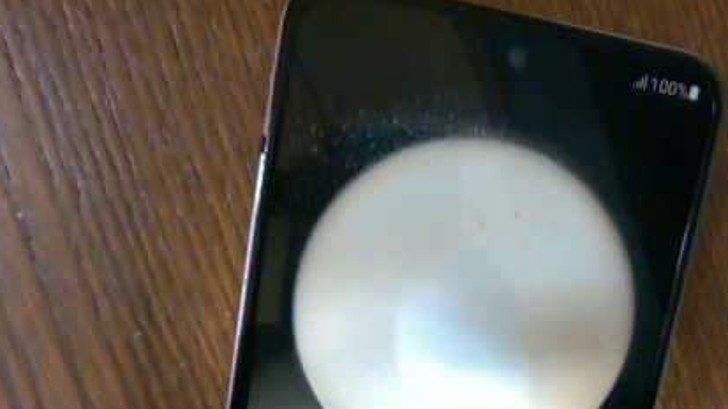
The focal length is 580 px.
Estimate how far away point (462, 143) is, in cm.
9.1
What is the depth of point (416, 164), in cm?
9.0
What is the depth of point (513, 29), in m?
0.09
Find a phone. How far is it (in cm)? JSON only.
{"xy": [413, 67], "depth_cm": 9.0}
